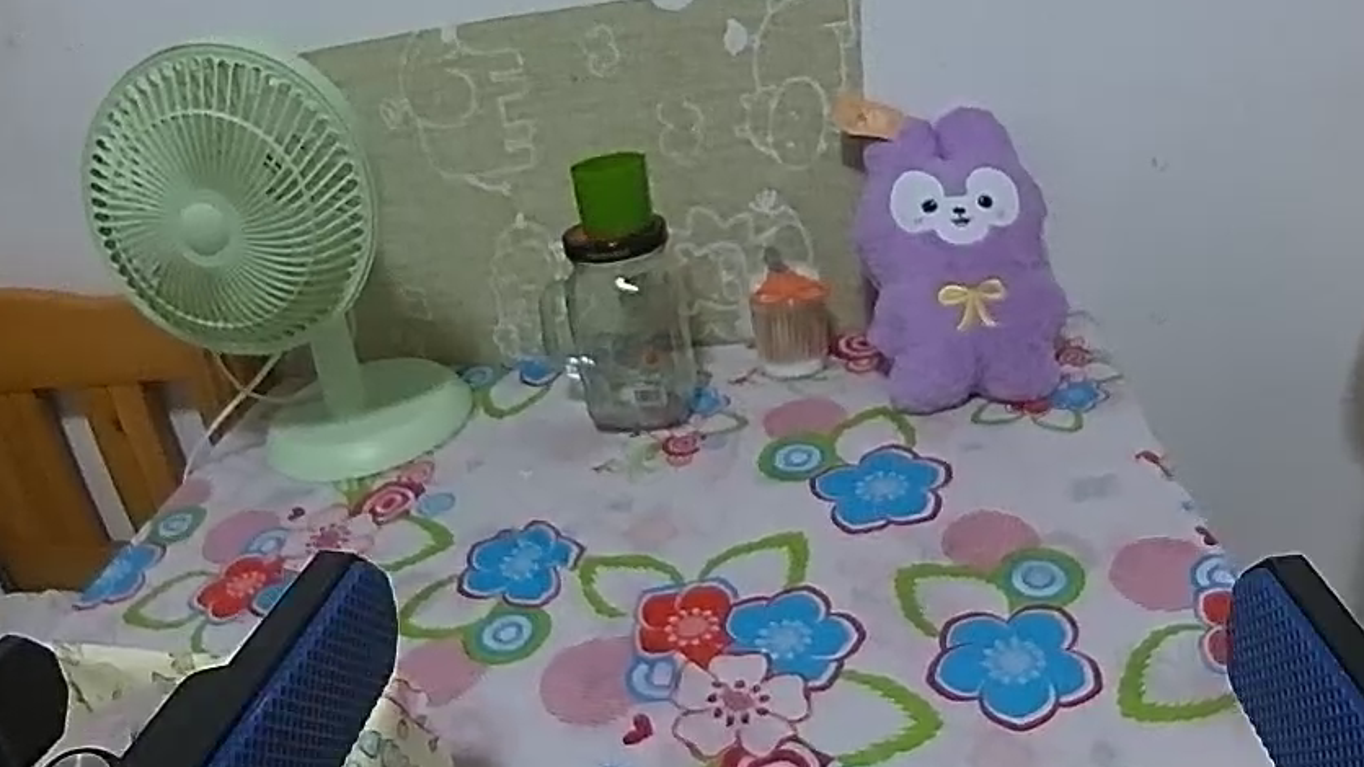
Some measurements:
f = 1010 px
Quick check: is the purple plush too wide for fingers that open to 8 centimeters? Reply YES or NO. YES
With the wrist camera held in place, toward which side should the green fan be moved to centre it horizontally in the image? right
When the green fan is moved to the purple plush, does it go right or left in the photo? right
